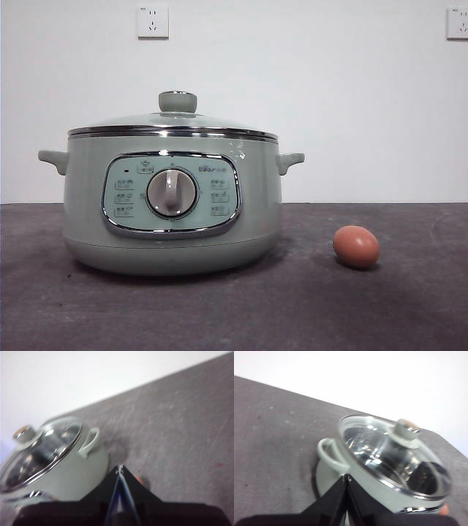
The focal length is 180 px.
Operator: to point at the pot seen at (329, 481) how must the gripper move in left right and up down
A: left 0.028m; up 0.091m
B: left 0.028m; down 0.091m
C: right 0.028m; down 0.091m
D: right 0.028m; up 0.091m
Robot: B
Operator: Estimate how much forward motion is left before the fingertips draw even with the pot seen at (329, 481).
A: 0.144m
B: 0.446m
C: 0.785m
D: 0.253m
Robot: A
